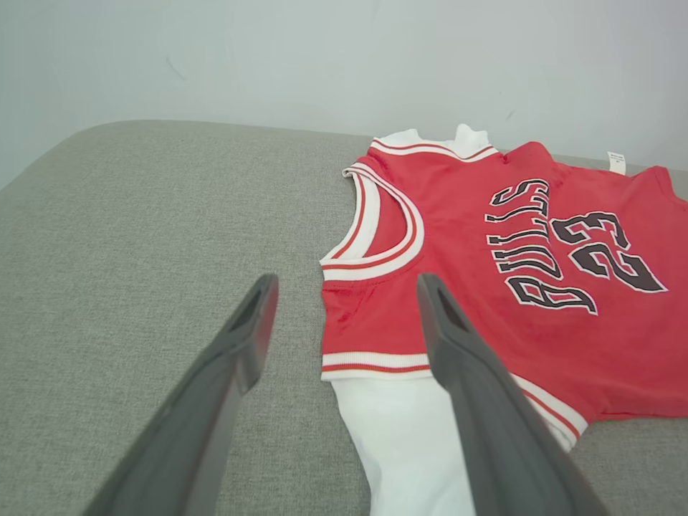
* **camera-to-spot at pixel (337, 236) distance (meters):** 0.278
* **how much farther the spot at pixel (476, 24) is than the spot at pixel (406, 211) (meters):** 0.199
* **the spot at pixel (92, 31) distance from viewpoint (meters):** 0.492
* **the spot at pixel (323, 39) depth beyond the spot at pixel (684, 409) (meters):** 0.299
